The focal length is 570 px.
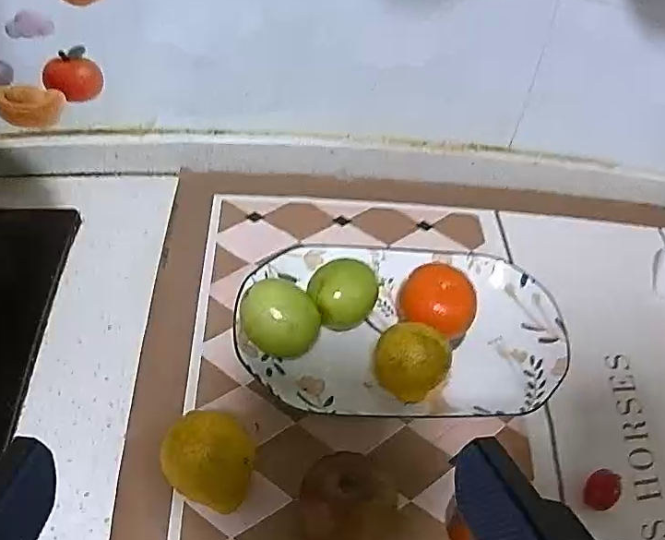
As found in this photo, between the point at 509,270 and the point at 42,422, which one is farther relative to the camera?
the point at 509,270

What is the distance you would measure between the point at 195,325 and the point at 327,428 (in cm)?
13.7

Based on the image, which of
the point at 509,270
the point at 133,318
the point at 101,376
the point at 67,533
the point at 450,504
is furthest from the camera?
the point at 509,270

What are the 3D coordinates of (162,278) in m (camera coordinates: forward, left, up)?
(0.476, 0.147, -0.007)

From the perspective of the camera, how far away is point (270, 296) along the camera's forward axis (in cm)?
40.0

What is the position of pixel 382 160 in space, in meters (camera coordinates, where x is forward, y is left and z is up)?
(0.568, -0.052, 0.111)

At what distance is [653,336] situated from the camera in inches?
19.59

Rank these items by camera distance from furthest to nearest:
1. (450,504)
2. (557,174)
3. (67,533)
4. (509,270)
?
1. (557,174)
2. (509,270)
3. (450,504)
4. (67,533)

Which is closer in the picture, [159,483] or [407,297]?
[159,483]

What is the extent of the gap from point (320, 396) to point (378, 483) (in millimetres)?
94

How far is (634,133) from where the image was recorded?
0.56m

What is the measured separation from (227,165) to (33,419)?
12.32 inches

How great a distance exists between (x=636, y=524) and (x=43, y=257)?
1.859 feet

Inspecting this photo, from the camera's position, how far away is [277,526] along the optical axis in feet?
1.16

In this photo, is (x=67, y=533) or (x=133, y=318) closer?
(x=67, y=533)

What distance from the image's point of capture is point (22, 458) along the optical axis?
89 mm

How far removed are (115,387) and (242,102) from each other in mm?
288

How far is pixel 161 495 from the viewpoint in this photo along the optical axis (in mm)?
357

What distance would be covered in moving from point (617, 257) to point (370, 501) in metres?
0.40

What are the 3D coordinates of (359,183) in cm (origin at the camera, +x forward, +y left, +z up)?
(57.9, -2.9, 8.9)

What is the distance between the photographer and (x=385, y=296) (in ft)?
1.57

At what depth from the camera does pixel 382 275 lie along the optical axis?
0.49m

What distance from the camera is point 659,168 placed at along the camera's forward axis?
1.959 feet
